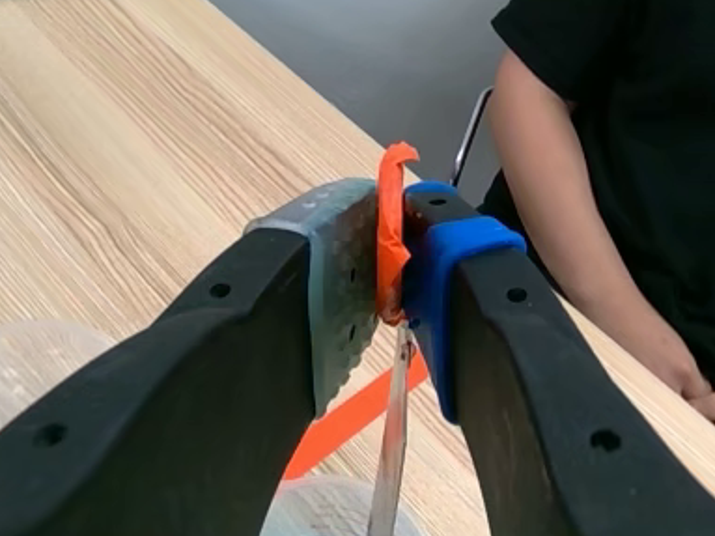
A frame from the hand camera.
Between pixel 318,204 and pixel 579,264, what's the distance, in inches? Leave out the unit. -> 23.0
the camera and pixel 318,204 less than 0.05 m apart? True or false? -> False
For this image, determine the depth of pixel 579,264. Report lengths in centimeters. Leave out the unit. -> 65.8
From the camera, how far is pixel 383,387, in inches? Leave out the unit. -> 18.2
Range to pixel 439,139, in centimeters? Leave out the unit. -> 101.4
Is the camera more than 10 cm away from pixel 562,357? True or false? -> False
